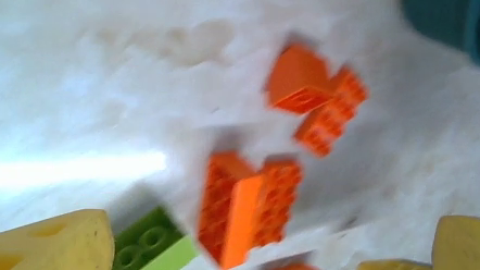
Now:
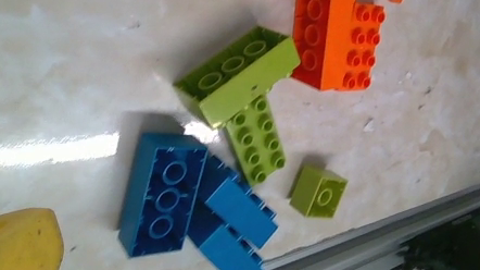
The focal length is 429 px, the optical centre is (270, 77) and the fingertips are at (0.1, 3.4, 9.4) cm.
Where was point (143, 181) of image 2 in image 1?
out of view
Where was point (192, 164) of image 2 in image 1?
out of view
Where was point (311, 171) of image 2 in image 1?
out of view
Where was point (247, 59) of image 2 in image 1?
[141, 254]
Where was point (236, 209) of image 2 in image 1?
out of view
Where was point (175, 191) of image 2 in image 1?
out of view
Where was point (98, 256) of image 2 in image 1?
out of view
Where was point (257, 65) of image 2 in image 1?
[149, 267]
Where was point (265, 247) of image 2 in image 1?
out of view
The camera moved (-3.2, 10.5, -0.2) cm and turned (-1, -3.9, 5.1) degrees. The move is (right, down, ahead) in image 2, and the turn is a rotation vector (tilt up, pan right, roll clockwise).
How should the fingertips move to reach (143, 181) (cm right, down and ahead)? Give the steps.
In image 1: out of view, so can't triangulate
Estimated depth ≈ 21.8 cm
Right of the camera = (x - centre x) × depth / focal length = (143 - 270) × 21.8 / 429 = -6.5 cm
Down from the camera = (y - centre y) × depth / focal length = (181 - 77) × 21.8 / 429 = 5.3 cm
From the fingertips = (right, down, depth) - fingertips = (-6.5, 5.3, 21.8) - (0.1, 3.4, 9.4) = (-6.6, 1.9, 12.4) cm
Between the fingers? no
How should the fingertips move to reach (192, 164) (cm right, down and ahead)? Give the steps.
In image 1: out of view, so can't triangulate
Estimated depth ≈ 23.3 cm
Right of the camera = (x - centre x) × depth / focal length = (192 - 270) × 23.3 / 429 = -4.2 cm
Down from the camera = (y - centre y) × depth / focal length = (164 - 77) × 23.3 / 429 = 4.7 cm
From the fingertips = (right, down, depth) - fingertips = (-4.2, 4.7, 23.3) - (0.1, 3.4, 9.4) = (-4.3, 1.3, 13.9) cm
Between the fingers? no
